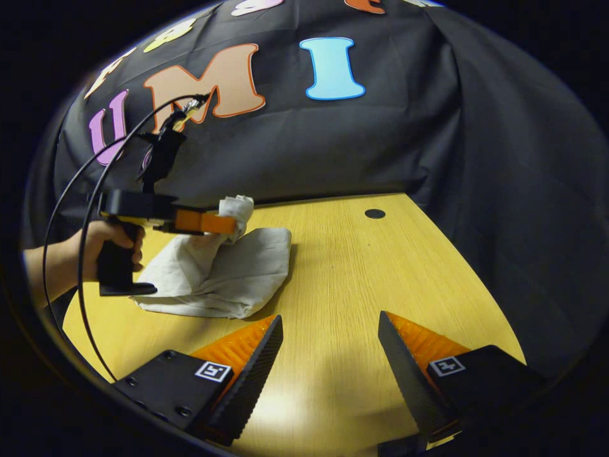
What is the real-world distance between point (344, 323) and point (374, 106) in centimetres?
61.3

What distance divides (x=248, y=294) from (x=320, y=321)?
0.119 m

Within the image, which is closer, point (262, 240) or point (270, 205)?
point (262, 240)

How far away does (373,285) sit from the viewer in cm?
31.6

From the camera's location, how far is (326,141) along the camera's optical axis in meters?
0.540

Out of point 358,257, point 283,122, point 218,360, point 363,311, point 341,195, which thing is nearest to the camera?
point 218,360

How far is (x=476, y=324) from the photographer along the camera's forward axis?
0.613ft

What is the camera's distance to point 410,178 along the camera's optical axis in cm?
59.4

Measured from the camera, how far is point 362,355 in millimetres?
207

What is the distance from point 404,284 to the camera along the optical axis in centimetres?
30.2

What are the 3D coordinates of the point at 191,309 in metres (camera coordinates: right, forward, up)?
(-0.207, 0.298, -0.160)

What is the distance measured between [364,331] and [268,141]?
0.578 m

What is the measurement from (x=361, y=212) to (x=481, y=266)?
52.0 cm

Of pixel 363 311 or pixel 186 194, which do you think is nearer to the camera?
pixel 363 311

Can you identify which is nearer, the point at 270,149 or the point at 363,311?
the point at 363,311

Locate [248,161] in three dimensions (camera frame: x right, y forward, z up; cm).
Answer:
(-17.5, 58.4, 23.3)

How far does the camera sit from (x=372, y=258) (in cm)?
37.8

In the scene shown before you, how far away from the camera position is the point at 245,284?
316mm

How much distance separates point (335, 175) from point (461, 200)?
19.53 inches

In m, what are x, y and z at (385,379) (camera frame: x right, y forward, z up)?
(0.090, 0.165, -0.206)

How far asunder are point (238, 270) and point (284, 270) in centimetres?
8.5

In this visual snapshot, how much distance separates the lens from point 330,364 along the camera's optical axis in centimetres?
20.3

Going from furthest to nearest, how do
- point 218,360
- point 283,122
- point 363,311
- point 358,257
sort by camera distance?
point 283,122
point 358,257
point 363,311
point 218,360
